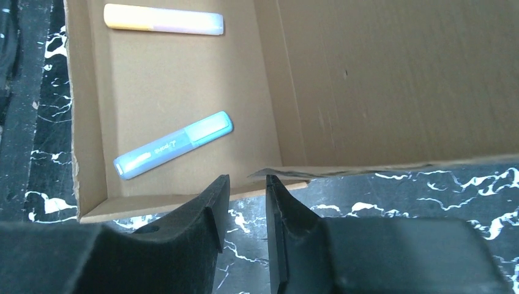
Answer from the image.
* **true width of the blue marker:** 0.023 m
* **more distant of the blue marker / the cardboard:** the blue marker
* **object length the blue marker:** 0.119 m
